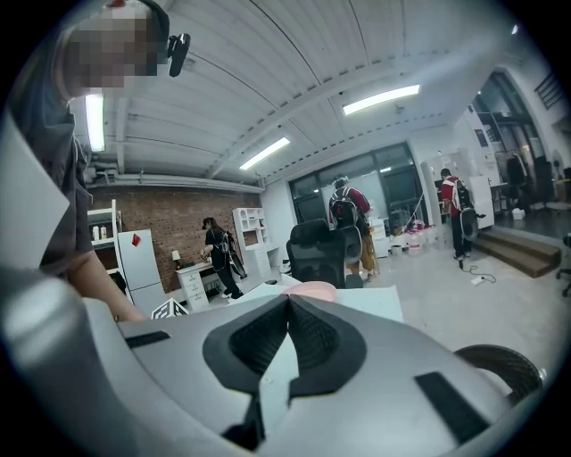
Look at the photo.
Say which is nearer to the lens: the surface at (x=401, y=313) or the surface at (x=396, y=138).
The surface at (x=401, y=313)
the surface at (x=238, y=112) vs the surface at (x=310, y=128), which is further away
The surface at (x=310, y=128)
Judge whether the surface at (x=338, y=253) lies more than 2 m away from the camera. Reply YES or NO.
NO
